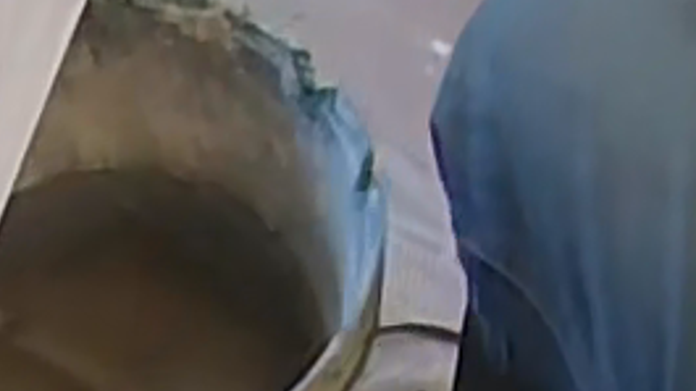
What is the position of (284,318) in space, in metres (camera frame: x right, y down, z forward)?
(-0.041, 0.081, 1.007)

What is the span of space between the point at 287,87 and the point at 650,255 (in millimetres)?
262

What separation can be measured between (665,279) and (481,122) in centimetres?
10.9

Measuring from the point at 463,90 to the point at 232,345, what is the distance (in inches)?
14.84

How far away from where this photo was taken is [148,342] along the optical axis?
0.979 meters

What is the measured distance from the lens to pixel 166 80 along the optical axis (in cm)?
88.3

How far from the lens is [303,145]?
82.8 cm

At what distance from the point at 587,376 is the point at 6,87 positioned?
301 mm

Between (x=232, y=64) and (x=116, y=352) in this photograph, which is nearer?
(x=232, y=64)

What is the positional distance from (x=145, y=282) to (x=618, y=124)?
0.440 meters

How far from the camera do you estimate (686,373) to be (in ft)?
1.963

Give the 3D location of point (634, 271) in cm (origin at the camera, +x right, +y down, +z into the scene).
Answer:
(11.2, 3.0, 61.7)

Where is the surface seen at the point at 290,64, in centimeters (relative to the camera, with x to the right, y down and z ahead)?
(-3.0, -6.8, 80.2)

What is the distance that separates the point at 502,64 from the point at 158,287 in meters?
0.391

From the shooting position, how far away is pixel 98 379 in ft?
3.149

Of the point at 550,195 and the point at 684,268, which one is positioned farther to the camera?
the point at 550,195

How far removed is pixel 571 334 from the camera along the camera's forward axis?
662 millimetres

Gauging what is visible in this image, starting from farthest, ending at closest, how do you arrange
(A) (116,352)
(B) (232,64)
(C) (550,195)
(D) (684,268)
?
(A) (116,352), (B) (232,64), (C) (550,195), (D) (684,268)

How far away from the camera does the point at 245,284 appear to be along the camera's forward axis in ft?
3.293

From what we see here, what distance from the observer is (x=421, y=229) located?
113.8cm

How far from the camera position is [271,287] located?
100.8 centimetres

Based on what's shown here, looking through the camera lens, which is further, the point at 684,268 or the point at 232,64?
the point at 232,64

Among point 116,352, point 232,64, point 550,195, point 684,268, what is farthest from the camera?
point 116,352
